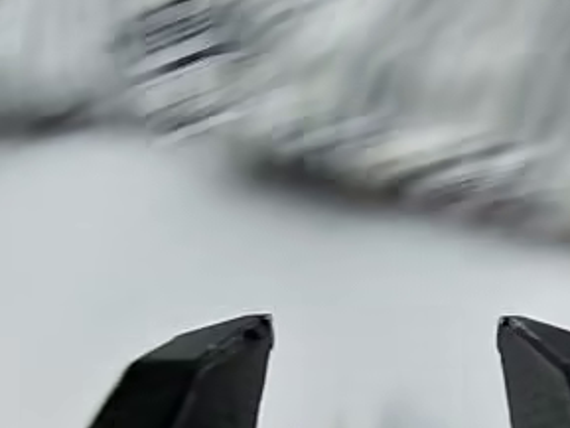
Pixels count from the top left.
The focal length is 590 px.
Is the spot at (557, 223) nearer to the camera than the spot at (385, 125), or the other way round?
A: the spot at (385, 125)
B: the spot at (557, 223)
B: the spot at (557, 223)

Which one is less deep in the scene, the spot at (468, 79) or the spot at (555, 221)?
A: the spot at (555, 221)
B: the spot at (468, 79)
A: the spot at (555, 221)

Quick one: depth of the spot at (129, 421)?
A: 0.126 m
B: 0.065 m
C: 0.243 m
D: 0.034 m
B: 0.065 m

